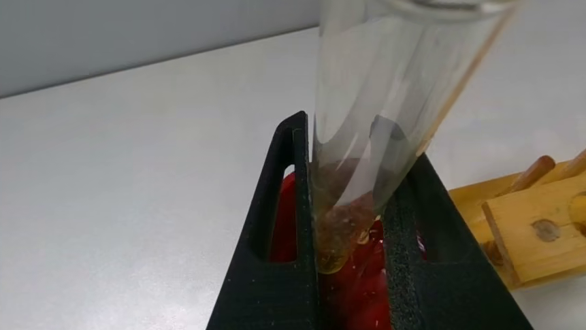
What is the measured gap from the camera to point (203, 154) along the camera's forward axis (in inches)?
11.95

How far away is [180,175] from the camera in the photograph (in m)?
0.299

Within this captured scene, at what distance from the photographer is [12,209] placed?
30.1 centimetres

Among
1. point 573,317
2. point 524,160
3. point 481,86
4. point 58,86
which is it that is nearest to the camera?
point 573,317

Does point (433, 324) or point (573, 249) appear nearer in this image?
point (433, 324)

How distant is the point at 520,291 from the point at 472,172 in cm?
7.5

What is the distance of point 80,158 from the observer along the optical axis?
31.1cm

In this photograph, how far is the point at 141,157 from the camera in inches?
12.09

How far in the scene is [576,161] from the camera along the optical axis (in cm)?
21.2

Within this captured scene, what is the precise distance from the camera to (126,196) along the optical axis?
0.973 feet

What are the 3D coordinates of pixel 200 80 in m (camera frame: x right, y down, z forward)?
(-0.069, -0.063, 0.328)

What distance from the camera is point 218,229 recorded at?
281 millimetres

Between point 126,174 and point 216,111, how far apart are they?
0.247 feet

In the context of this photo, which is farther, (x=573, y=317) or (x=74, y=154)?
(x=74, y=154)

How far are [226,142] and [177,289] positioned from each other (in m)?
0.100

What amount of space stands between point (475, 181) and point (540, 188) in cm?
9.6

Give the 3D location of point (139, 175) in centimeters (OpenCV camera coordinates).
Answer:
(-10.4, 0.7, 30.2)

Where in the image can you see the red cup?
(357, 302)

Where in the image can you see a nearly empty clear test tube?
[410,37]
